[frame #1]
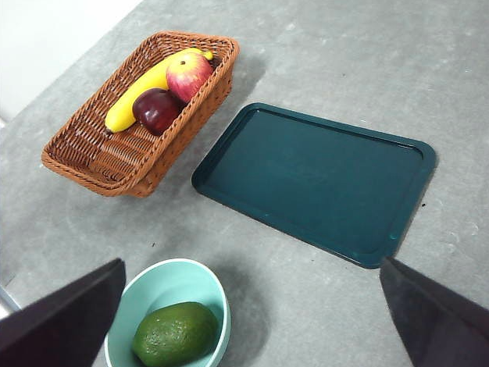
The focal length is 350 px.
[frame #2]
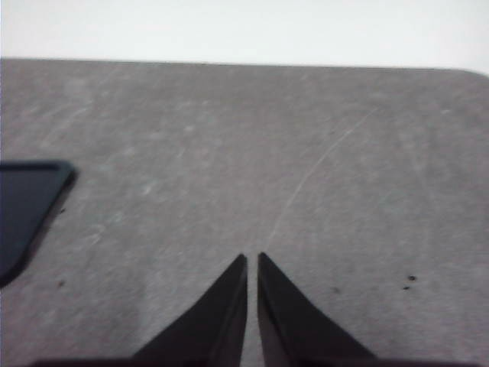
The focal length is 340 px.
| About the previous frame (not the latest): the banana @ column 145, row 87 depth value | 55.4 cm |
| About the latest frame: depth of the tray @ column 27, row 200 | 31.3 cm |
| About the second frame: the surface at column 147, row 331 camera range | 22.0 cm |
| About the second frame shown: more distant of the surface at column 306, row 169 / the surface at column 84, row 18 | The surface at column 84, row 18 |
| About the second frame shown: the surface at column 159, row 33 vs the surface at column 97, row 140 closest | The surface at column 97, row 140 |
